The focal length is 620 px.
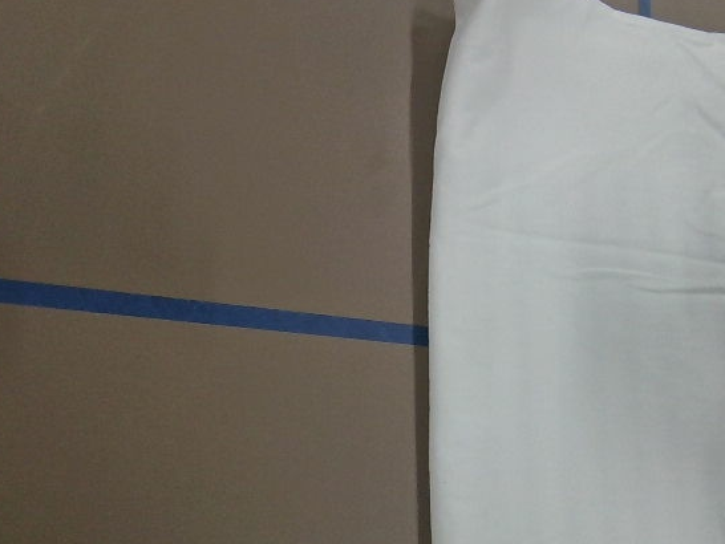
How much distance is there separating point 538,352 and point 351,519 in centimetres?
12.3

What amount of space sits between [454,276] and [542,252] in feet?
0.184

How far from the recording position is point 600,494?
0.316 m

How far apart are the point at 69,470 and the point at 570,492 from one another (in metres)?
0.232

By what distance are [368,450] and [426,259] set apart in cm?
9.7

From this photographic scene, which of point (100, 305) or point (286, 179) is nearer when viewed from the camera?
point (100, 305)

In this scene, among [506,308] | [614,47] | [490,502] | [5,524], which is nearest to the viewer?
[5,524]

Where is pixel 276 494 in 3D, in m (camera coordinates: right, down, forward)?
(-0.038, 0.098, 0.274)

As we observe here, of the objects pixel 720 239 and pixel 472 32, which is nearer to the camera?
pixel 472 32

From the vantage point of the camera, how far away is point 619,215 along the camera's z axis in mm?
353

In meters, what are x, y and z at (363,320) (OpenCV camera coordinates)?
(0.000, 0.023, 0.298)

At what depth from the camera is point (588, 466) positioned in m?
0.315

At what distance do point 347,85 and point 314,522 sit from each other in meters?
0.211

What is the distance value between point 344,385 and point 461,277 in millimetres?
80

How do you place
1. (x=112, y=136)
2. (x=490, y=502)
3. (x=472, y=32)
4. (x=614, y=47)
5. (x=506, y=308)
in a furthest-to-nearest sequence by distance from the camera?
(x=614, y=47) → (x=472, y=32) → (x=506, y=308) → (x=490, y=502) → (x=112, y=136)

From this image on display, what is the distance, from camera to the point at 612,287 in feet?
1.107

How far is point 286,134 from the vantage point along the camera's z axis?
0.301 metres

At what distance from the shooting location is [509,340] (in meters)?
0.313

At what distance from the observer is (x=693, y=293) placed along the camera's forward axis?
1.169ft

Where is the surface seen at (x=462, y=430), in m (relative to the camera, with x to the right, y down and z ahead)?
(0.048, 0.075, 0.295)

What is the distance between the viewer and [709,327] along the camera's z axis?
0.355 meters

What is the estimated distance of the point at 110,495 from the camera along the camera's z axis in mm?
254
